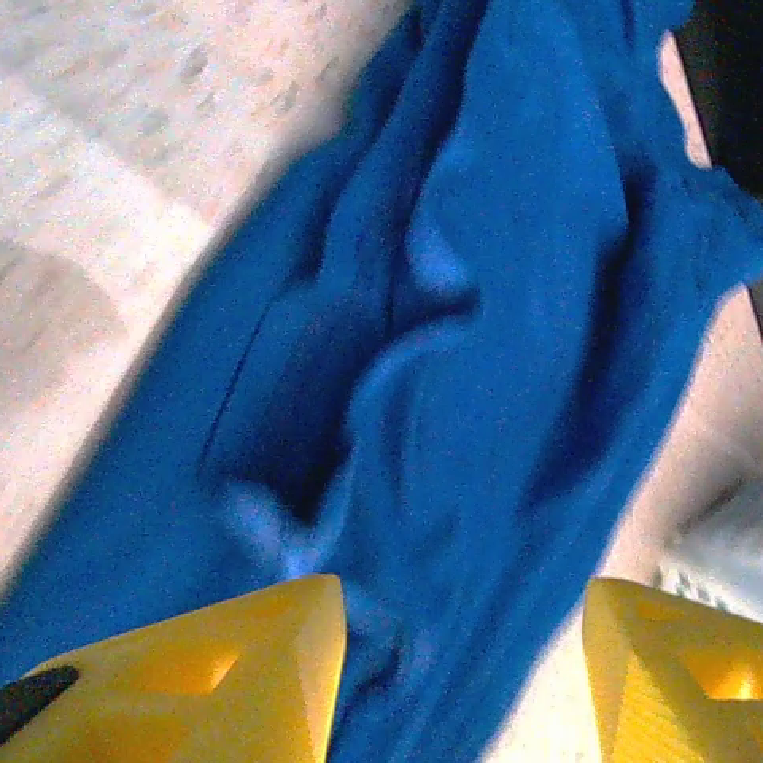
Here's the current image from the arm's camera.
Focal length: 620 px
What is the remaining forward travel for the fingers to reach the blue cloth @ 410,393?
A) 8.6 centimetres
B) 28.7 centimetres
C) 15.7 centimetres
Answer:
A
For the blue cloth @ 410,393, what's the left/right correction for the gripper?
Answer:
left 1.5 centimetres
